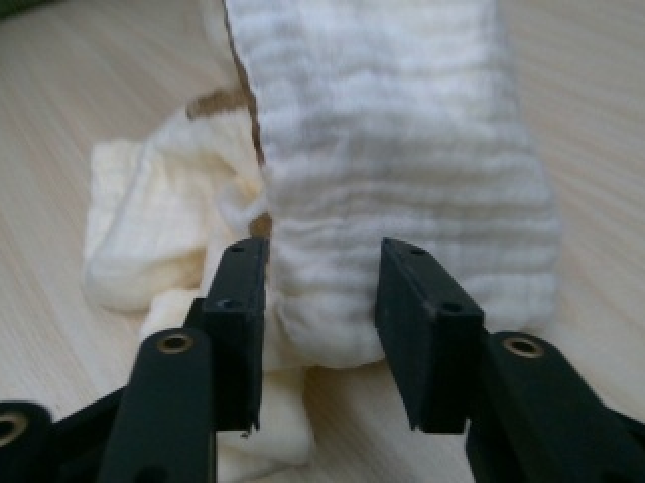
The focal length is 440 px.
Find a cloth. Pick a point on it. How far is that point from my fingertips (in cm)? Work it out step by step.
Where the fingertips would meet: pixel (314, 266), depth ~ 11.2 cm
Cloth: pixel (379, 125), depth ~ 8.5 cm
Ahead = object depth - fingertip depth = 8.5 - 11.2 = -2.7 cm
Right of the fingertips ~ 1.1 cm
Down from the fingertips ~ -2.9 cm
Straight-line distance = sqrt(ahead**2 + right**2 + down**2) = sqrt((-2.7)**2 + 1.1**2 + (-2.9)**2) = 4.1 cm
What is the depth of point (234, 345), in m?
0.069
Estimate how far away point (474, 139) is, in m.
0.090
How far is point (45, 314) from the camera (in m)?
0.153
